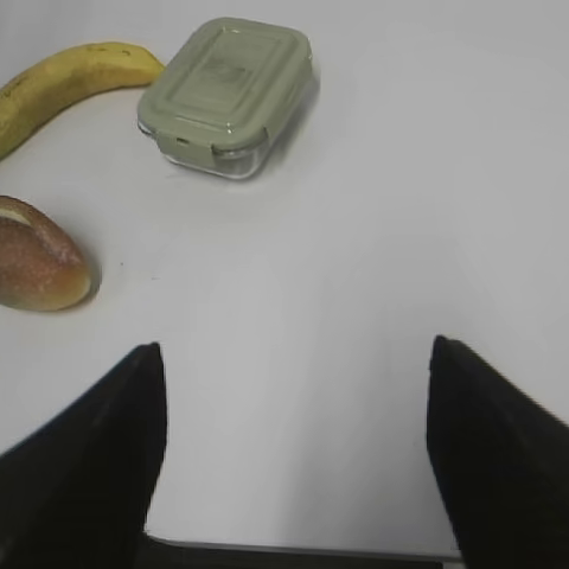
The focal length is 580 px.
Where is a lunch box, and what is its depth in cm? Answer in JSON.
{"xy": [228, 88], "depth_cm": 43.6}
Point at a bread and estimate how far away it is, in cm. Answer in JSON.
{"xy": [6, 254], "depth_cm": 36.5}
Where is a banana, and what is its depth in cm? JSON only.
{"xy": [51, 88], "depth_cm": 50.1}
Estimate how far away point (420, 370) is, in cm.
36.0
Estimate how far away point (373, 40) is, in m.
0.555
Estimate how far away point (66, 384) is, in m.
0.370
